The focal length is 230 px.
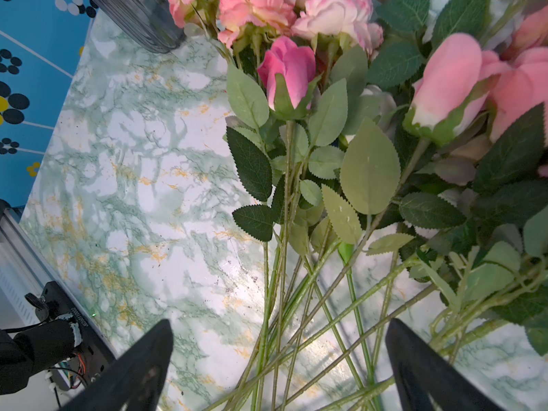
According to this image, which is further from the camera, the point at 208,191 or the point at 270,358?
the point at 208,191

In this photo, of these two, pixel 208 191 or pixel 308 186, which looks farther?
pixel 208 191

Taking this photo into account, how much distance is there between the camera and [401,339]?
8.0cm

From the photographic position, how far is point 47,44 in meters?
0.409

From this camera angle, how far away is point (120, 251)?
0.362 meters

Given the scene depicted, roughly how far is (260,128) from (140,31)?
0.788 ft

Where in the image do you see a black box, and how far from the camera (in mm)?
(81, 322), 377 mm

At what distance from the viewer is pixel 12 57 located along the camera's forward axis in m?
0.384

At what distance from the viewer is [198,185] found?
1.044 ft

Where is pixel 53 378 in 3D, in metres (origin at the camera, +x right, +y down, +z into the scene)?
(-0.381, 0.278, 0.401)

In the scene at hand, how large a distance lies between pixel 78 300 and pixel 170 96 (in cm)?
35.5

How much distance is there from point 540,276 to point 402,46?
176 mm

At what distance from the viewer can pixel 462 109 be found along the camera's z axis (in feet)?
0.493

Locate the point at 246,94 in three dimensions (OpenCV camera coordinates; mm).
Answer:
(-25, -95, 207)

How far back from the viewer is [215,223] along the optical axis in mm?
308

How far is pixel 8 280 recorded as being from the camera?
17.83 inches

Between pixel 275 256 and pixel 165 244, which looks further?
pixel 165 244

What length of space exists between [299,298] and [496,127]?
0.709 feet
